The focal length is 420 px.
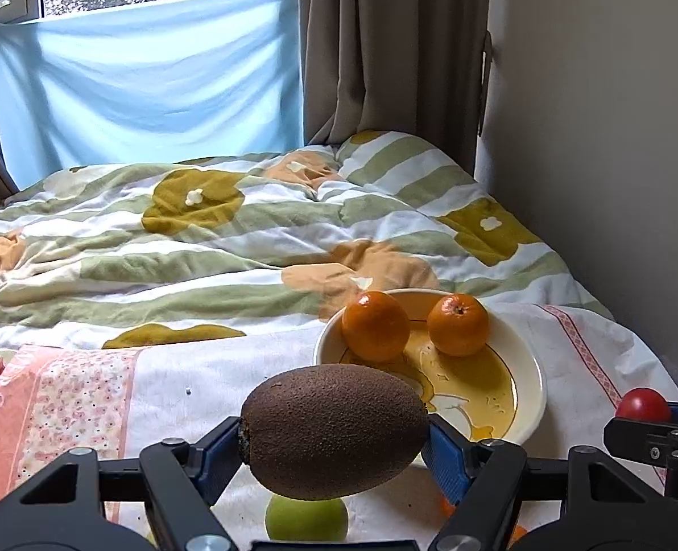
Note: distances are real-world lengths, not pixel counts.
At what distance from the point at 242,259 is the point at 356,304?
510mm

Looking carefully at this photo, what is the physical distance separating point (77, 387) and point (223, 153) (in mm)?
1274

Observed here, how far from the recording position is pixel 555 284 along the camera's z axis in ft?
2.375

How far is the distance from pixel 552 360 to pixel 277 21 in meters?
1.385

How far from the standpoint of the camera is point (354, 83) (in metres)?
1.171

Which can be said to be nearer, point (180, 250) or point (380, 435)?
point (380, 435)

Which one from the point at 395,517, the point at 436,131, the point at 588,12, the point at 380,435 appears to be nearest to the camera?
the point at 380,435

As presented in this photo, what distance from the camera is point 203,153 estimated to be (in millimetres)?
1454

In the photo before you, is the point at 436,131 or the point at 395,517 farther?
the point at 436,131

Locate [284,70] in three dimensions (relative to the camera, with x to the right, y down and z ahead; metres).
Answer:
(-0.191, -0.739, 1.387)

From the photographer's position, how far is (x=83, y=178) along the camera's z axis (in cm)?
108.5

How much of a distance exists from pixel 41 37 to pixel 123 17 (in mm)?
319

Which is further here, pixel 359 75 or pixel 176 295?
pixel 359 75

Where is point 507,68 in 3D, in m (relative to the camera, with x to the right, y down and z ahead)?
(0.543, -0.691, 1.196)

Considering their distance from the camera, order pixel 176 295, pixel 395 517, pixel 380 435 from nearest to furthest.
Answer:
pixel 380 435
pixel 395 517
pixel 176 295

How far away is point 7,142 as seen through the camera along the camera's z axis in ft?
3.877

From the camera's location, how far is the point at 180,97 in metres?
1.344

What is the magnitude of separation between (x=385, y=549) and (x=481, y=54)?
4.960ft

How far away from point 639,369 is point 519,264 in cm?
46.7

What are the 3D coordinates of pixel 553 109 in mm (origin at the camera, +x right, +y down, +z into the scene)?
(605, -491, 1034)

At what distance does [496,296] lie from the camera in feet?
2.418

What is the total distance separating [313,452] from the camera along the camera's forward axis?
11.7 centimetres

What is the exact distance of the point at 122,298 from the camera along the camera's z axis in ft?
2.455
